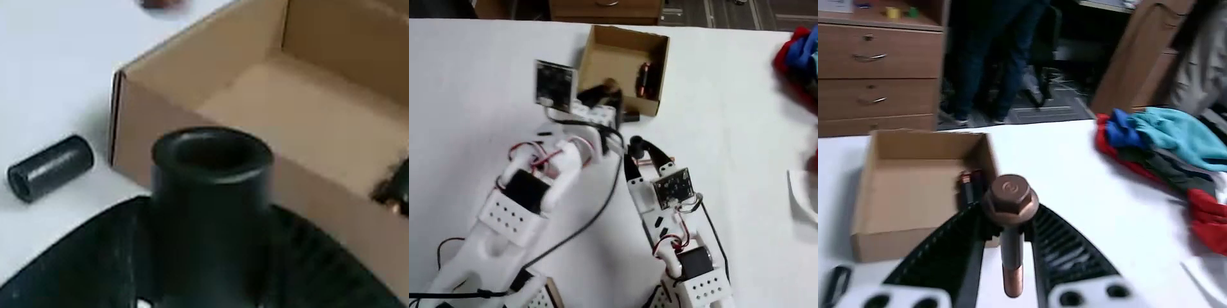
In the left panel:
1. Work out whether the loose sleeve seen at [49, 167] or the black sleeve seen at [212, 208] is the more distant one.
The loose sleeve
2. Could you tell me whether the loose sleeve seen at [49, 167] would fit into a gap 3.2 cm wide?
Yes
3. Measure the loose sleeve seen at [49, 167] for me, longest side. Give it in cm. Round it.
About 4 cm
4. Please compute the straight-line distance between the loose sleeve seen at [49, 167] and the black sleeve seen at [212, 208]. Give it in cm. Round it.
About 20 cm
